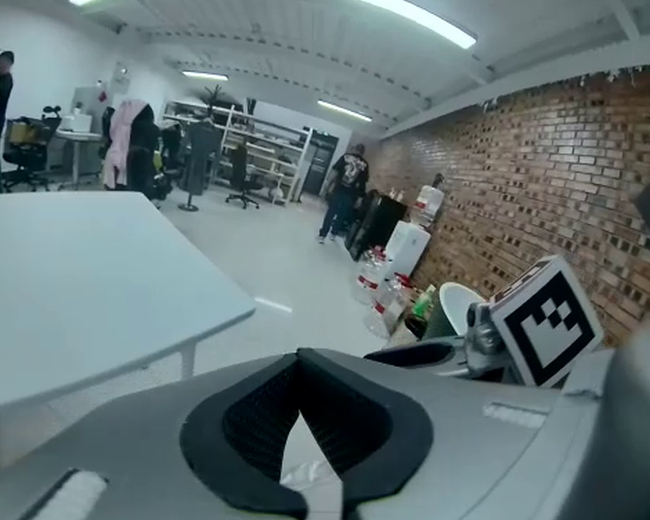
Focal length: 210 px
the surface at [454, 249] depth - 177.2 cm.
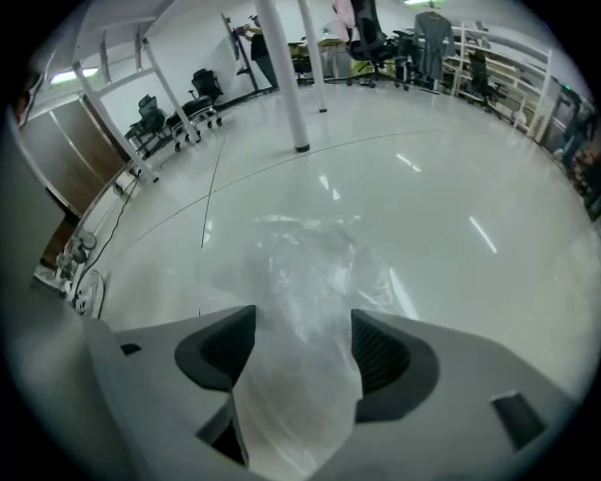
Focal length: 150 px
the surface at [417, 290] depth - 10.4 cm.
